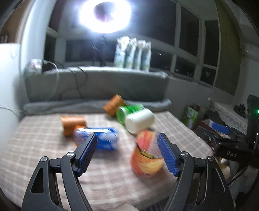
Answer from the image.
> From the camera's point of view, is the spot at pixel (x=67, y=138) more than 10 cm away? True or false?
True.
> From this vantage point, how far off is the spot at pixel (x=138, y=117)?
Approximately 34.4 cm.
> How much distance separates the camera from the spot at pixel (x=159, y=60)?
Approximately 131.0 cm.
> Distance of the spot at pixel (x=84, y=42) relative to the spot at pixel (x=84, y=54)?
Approximately 15.7 cm.
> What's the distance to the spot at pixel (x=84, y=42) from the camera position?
Approximately 92.9 cm.
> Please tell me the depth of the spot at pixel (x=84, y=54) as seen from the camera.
Approximately 101.3 cm.
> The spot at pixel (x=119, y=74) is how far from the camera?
Approximately 46.3 cm.
